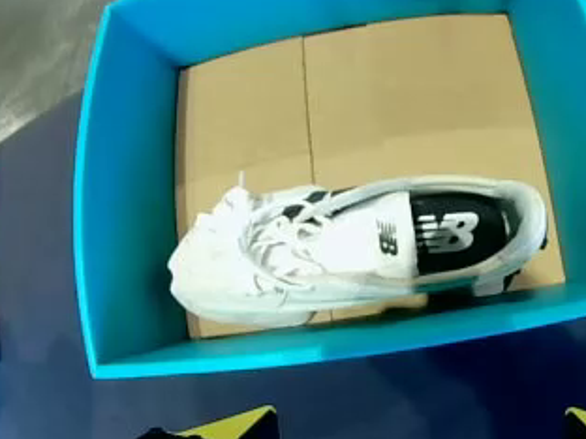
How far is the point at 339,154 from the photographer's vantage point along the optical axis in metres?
0.354

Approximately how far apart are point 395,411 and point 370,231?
0.588 feet

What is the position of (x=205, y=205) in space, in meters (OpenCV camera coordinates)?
(-0.086, -0.015, 0.382)

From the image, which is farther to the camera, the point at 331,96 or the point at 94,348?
the point at 331,96

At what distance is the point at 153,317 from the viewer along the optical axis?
0.323m

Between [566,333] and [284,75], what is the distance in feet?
1.193

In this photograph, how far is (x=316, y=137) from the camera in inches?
14.25

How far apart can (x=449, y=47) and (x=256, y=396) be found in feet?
1.250

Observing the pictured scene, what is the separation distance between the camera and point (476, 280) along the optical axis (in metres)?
0.218

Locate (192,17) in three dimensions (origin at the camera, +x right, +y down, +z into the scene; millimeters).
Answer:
(-108, -188, 334)

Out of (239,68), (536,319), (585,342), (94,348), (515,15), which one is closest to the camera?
(536,319)

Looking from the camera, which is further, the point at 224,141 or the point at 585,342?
the point at 224,141

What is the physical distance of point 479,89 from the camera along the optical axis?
32.7 centimetres

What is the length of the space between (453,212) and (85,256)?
27.1cm

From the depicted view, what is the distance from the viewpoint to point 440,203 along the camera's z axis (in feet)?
0.897

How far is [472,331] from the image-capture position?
6.92 inches

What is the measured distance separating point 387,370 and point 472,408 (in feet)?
0.275

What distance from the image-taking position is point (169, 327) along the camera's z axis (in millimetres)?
345

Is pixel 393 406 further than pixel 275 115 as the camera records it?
No

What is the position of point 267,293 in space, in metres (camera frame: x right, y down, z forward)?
(-0.018, 0.049, 0.264)

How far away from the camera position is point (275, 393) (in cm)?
34.0

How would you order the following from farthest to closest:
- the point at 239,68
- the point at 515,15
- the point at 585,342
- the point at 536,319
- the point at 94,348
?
the point at 239,68 → the point at 515,15 → the point at 585,342 → the point at 94,348 → the point at 536,319

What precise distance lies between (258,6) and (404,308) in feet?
0.996
